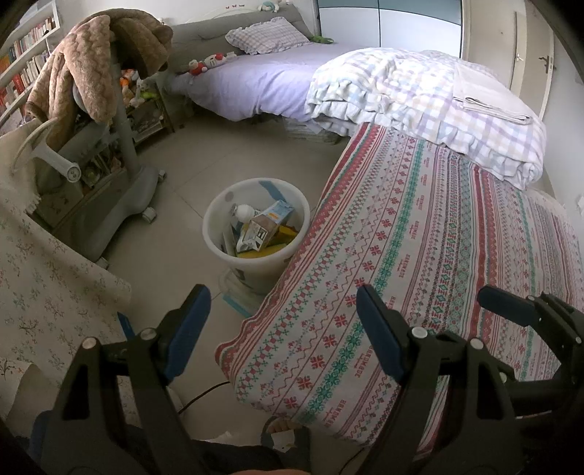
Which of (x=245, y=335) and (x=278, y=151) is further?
(x=278, y=151)

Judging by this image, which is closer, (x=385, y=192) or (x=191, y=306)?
(x=191, y=306)

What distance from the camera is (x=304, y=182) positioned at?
853 millimetres

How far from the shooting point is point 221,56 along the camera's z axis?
1.020 m

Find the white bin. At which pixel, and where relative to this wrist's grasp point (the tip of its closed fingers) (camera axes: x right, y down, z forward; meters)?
[255,223], offset (-0.045, -0.051, 0.228)

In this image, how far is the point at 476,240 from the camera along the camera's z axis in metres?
0.270

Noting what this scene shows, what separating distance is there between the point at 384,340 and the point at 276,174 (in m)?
0.878

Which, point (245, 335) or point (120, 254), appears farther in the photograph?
point (120, 254)

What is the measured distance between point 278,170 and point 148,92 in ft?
3.962

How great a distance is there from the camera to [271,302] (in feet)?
0.883

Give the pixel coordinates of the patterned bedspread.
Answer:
(419, 234)

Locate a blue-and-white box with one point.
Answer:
[279,212]

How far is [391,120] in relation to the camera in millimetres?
447

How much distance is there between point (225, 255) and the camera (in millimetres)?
332

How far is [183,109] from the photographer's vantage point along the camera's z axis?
4.675 feet

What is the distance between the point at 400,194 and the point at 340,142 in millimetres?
757

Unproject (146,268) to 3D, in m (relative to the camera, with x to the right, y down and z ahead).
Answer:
(-0.491, 0.125, 0.688)

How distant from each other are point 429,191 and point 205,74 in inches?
51.04

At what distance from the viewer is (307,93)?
0.652m

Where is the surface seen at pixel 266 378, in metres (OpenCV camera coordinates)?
(-0.019, 0.158, 0.206)
